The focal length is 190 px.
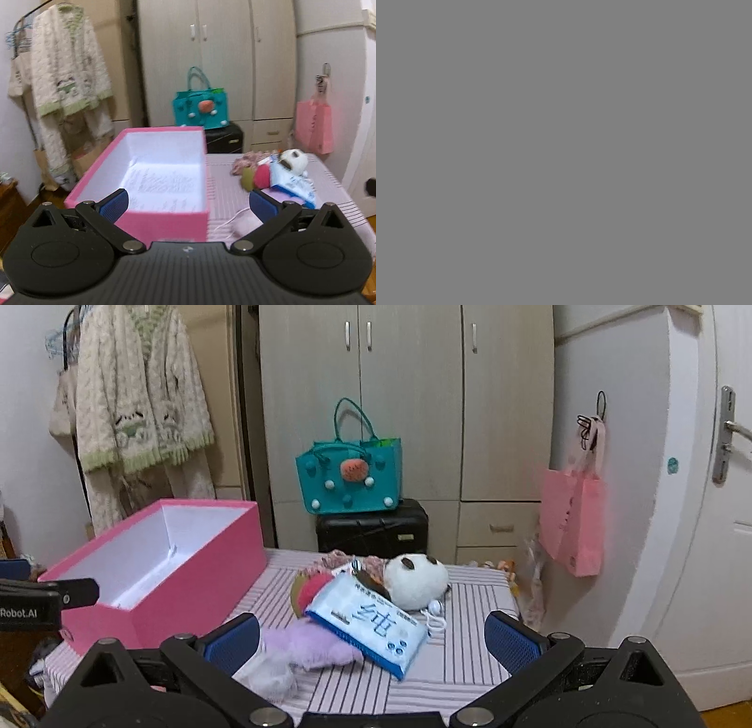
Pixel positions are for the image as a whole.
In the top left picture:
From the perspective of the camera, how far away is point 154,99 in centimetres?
113.9

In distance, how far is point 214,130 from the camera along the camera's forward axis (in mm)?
1066

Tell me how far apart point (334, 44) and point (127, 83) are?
1.33 meters

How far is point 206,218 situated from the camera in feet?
0.70

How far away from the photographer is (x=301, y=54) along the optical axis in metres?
1.03

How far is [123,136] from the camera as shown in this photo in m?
0.46

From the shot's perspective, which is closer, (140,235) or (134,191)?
(140,235)

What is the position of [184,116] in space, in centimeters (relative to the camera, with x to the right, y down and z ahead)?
(-1.6, -19.5, 101.4)

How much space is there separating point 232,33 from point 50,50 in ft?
3.38

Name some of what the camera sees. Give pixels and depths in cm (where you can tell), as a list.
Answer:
- white cord [233,217]
- blue-white tissue pack [296,185]: 33.6 cm
- panda plush [294,161]: 40.4 cm
- red-and-olive plush [255,177]: 37.2 cm
- open pink box [160,225]: 22.4 cm
- floral cloth [248,161]: 44.4 cm

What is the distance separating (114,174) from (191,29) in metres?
0.98

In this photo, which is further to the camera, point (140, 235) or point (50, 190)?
point (50, 190)

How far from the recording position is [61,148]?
2.772 ft

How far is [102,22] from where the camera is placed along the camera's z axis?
3.157 feet

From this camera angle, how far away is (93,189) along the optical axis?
306 mm

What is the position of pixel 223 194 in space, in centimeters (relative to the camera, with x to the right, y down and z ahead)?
(7.7, 9.2, 39.9)

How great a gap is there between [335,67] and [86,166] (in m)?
1.55

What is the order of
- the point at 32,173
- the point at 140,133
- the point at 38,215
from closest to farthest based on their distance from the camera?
the point at 38,215 < the point at 140,133 < the point at 32,173
